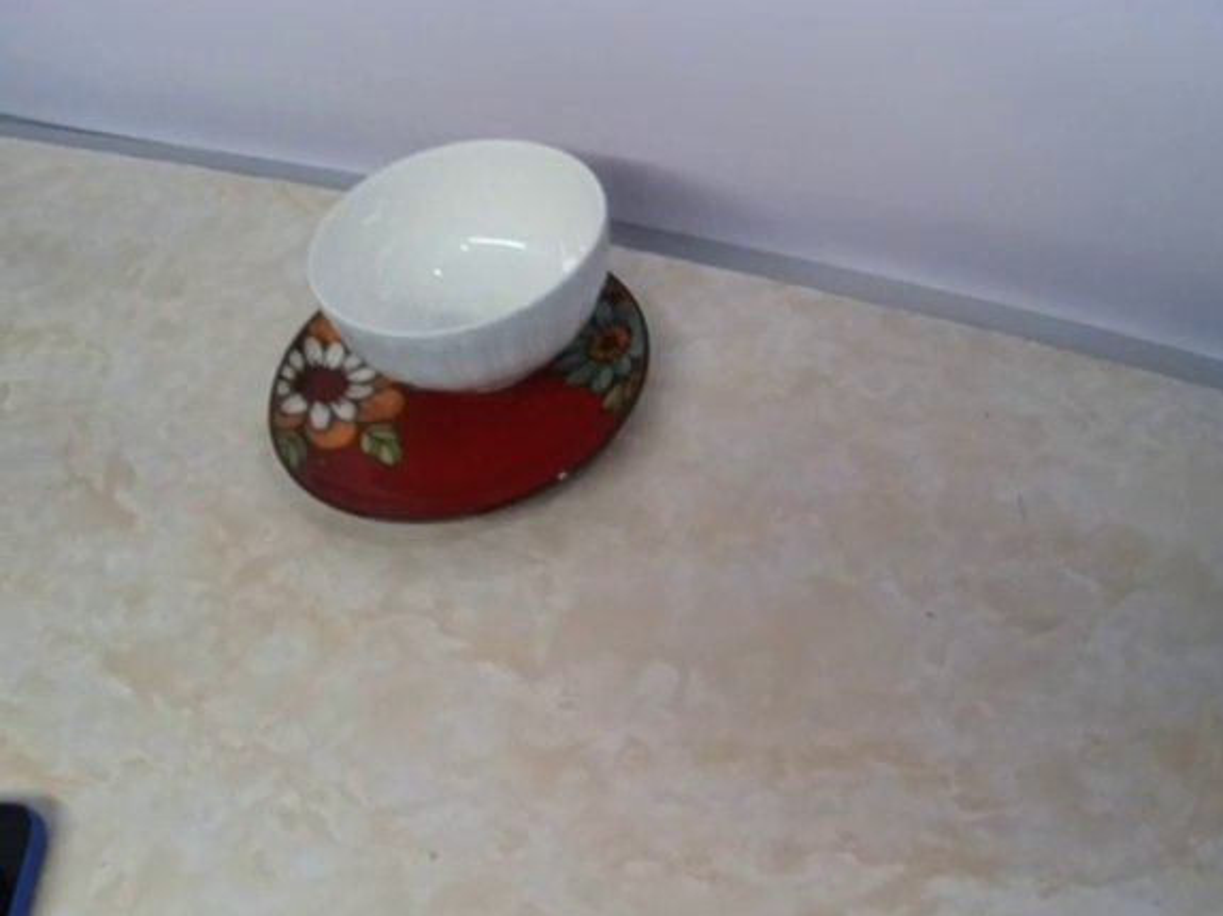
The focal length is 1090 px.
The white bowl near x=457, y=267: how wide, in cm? 11.7
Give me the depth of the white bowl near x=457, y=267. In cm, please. 44.9
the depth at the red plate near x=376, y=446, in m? 0.431
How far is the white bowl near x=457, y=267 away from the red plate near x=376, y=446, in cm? 8.4
